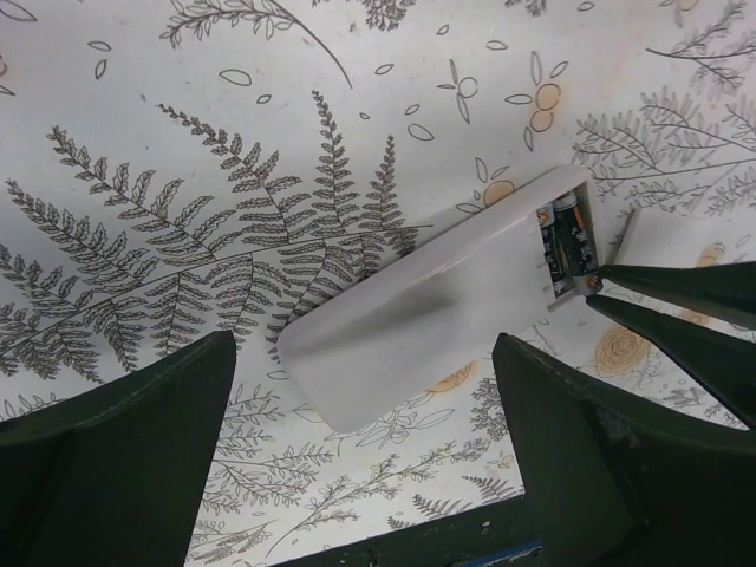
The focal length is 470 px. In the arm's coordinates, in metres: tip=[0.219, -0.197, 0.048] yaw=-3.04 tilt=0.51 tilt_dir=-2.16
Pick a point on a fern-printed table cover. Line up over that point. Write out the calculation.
Fern-printed table cover: pixel (219, 162)
Where the gripper would land: (352, 324)
Offset right in the picture ~ -0.036 m
Offset up in the picture ~ 0.054 m
Picture right, in the arm's axes = (cos(yaw), sin(yaw)) = (cos(-3.04), sin(-3.04)) = (-0.995, -0.101)
Picture up, in the arm's axes = (-sin(yaw), cos(yaw)) = (0.101, -0.995)
Move = offset right * picture right + offset up * picture up = -0.036 * (-0.995, -0.101) + 0.054 * (0.101, -0.995) = (0.041, -0.050) m
New position = tip + move = (0.219, -0.197) + (0.041, -0.050) = (0.260, -0.247) m
Distance to move = sqrt(0.041**2 + (-0.050)**2) = 0.065 m
Already lined up (within 0.02 m)? 0.065 >= 0.02, so no
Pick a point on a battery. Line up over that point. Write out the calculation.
Battery: pixel (573, 239)
Where the gripper would land: (352, 324)
Offset right in the picture ~ 0.088 m
Offset up in the picture ~ 0.019 m
Picture right, in the arm's axes = (cos(yaw), sin(yaw)) = (cos(-3.04), sin(-3.04)) = (-0.995, -0.101)
Picture up, in the arm's axes = (-sin(yaw), cos(yaw)) = (0.101, -0.995)
Move = offset right * picture right + offset up * picture up = 0.088 * (-0.995, -0.101) + 0.019 * (0.101, -0.995) = (-0.086, -0.028) m
New position = tip + move = (0.219, -0.197) + (-0.086, -0.028) = (0.133, -0.225) m
Distance to move = sqrt((-0.086)**2 + (-0.028)**2) = 0.090 m
Already lined up (within 0.02 m)? 0.090 >= 0.02, so no
